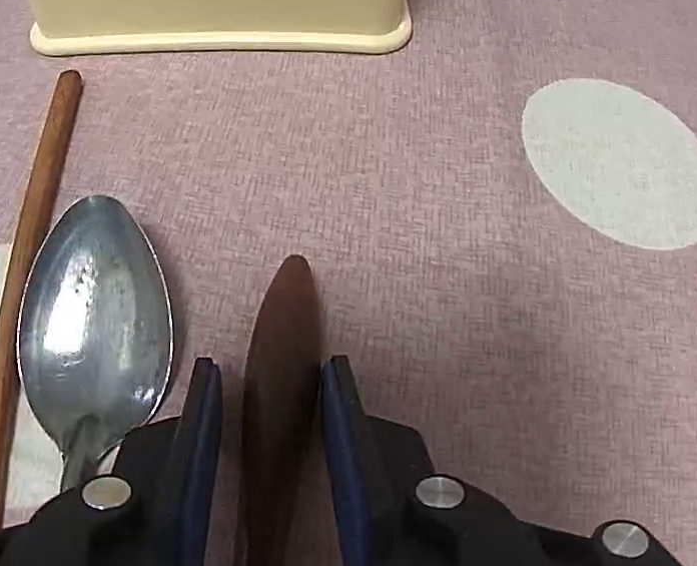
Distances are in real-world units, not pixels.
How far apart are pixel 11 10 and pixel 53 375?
0.17 m

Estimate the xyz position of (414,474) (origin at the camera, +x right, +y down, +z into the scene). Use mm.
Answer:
(10, 28, 88)

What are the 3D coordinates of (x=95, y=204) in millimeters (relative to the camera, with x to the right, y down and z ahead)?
(-56, -17, 128)

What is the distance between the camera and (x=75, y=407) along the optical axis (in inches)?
4.60

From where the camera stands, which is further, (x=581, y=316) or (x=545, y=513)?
(x=581, y=316)

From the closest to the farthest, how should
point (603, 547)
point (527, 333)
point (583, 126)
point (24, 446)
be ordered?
point (603, 547), point (24, 446), point (527, 333), point (583, 126)

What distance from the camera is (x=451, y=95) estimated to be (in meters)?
0.18

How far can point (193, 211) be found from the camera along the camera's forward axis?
0.507 ft

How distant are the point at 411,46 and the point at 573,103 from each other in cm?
5.7

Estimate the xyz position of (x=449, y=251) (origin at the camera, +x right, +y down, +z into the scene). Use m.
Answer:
(0.025, -0.008, 0.154)

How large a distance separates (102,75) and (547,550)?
180 mm

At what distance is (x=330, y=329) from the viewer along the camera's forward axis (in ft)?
0.46

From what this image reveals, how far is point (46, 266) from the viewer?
121 mm

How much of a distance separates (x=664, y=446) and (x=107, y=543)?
122 mm

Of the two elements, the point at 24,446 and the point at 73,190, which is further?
the point at 73,190

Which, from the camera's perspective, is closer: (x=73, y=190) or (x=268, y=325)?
(x=268, y=325)

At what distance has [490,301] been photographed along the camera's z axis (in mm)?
147

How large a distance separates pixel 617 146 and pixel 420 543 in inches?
5.80

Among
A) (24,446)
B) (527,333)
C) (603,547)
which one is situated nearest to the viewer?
(603,547)

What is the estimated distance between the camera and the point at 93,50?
0.597 feet

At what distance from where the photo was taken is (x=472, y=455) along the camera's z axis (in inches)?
5.02

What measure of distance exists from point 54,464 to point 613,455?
0.405ft

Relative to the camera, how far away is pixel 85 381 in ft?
0.38
